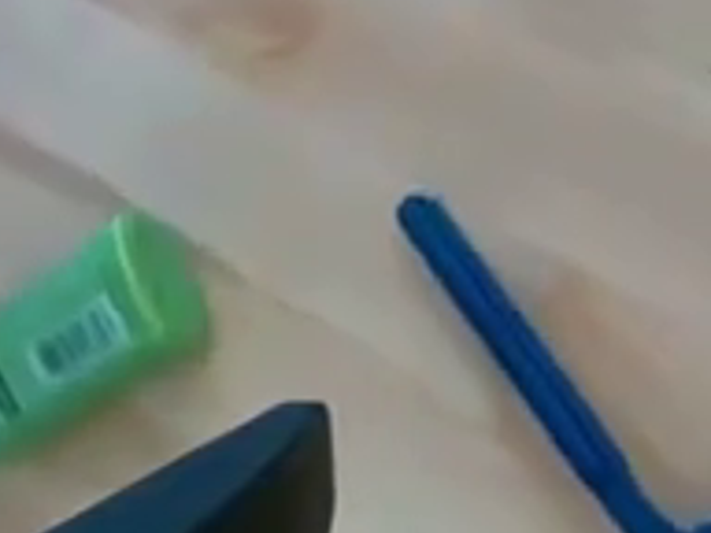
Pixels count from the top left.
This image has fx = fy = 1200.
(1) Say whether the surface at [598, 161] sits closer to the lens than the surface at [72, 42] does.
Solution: yes
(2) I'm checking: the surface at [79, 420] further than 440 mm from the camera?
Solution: no
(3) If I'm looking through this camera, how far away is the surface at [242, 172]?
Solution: about 335 mm
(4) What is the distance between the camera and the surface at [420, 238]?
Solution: about 292 mm
